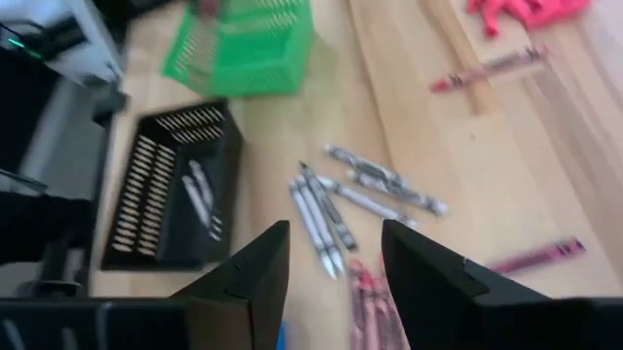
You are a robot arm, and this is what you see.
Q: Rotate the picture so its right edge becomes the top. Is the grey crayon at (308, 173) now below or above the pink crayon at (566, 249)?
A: below
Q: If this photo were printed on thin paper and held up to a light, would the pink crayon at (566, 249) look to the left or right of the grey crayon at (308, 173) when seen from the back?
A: left
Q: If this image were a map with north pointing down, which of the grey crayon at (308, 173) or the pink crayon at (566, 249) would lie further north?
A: the pink crayon
